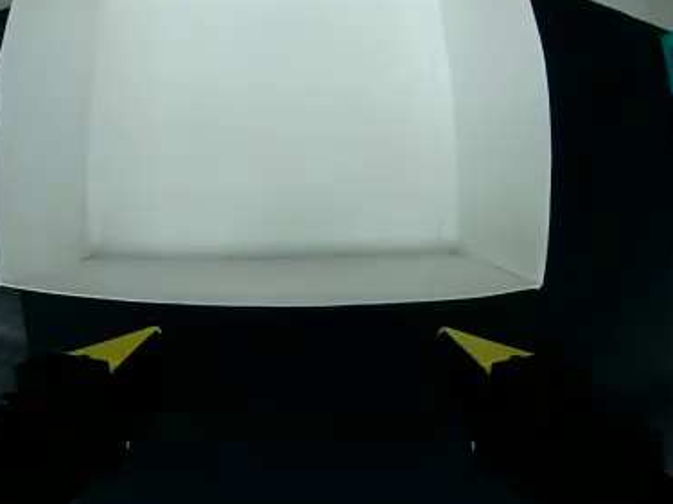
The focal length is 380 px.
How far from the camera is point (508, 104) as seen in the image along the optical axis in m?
0.246

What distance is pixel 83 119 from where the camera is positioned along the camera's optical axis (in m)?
0.295

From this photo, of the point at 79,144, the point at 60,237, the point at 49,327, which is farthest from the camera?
the point at 49,327

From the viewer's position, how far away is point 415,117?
33.8 cm

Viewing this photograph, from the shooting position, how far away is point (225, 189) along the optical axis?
33.2 centimetres

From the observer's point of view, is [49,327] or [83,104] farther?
[49,327]

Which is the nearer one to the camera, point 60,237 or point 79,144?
point 60,237

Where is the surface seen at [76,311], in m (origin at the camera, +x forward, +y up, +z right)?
(0.336, -0.075, -0.275)

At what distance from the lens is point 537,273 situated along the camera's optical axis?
22.7cm

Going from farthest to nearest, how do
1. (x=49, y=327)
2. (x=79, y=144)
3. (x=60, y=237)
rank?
(x=49, y=327) → (x=79, y=144) → (x=60, y=237)

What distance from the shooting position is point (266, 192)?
1.102ft

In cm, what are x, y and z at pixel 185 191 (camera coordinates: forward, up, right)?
(32.8, 5.4, -13.9)

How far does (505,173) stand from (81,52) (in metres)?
0.398

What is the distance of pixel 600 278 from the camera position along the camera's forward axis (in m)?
0.394

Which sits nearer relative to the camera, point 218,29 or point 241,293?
point 241,293

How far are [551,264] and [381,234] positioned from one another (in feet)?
0.680

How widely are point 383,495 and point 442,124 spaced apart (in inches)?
17.23

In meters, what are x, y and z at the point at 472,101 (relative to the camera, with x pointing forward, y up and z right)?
(0.301, 0.128, 0.123)

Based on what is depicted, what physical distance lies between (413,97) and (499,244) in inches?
6.35

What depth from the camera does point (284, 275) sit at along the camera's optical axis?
27.6cm

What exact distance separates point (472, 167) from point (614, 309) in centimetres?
30.9

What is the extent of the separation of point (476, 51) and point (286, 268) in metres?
0.246

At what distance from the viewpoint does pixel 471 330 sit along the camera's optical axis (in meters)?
0.380
